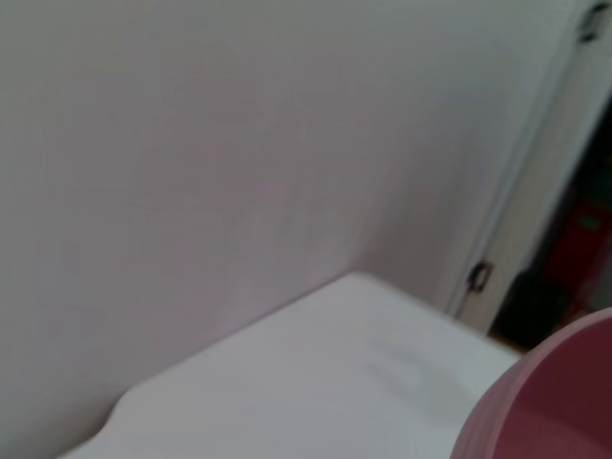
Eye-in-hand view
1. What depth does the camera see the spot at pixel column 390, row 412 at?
48.4 cm
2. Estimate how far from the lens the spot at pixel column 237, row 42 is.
37.4 cm
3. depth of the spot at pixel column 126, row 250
38.0 cm
